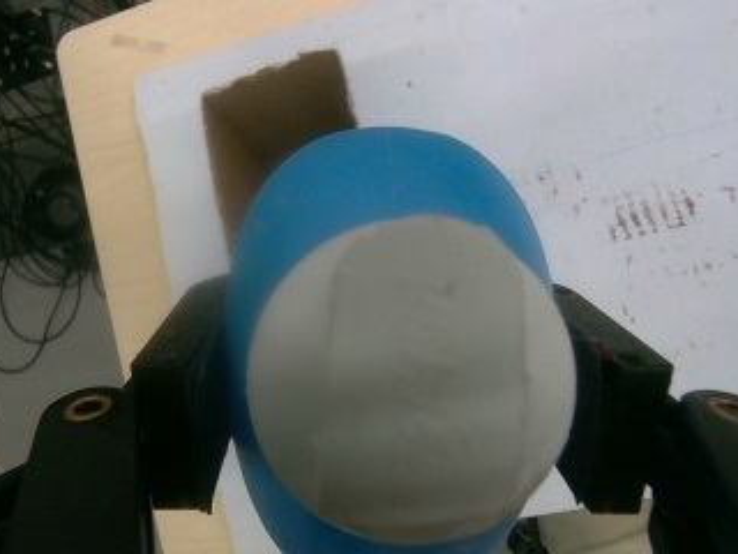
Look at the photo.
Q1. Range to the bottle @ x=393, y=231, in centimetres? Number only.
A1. 6.2

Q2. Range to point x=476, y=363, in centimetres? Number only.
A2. 6.0

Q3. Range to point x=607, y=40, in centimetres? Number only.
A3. 46.1

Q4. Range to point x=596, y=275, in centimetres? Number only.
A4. 45.6

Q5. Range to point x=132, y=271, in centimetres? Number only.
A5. 52.0

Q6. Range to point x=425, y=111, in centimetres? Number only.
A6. 47.3

